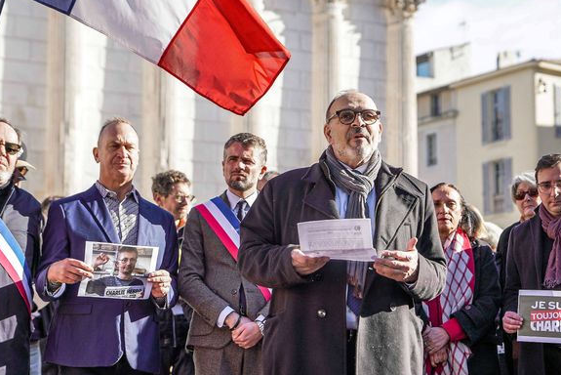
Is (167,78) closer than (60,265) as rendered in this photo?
No

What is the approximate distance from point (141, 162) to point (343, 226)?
19792 millimetres

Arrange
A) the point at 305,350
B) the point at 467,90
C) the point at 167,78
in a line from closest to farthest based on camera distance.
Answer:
1. the point at 305,350
2. the point at 167,78
3. the point at 467,90

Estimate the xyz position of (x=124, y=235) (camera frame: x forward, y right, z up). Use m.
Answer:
(6.76, -0.90, -0.28)

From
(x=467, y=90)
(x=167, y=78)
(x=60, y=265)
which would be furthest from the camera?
(x=467, y=90)

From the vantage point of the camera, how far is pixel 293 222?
562 centimetres

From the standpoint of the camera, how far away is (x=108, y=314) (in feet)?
21.4

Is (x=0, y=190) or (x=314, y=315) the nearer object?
(x=314, y=315)

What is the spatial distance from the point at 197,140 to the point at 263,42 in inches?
724

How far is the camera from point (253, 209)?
5763mm

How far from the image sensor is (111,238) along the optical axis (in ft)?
21.9

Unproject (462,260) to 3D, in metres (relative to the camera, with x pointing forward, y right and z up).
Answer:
(7.40, 1.16, -0.46)

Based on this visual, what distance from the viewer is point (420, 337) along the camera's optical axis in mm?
5652

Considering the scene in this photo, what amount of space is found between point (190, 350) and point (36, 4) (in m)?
17.3

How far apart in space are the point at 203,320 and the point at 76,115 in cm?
1707

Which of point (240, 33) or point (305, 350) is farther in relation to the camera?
point (240, 33)

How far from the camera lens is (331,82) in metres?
25.8

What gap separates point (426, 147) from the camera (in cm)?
4874

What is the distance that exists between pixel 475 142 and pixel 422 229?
40.2 meters

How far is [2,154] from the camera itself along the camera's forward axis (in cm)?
670

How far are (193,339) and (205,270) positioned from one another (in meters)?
0.43

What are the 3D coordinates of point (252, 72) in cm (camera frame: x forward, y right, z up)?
(685, -17, 67)

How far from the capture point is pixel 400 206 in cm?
564
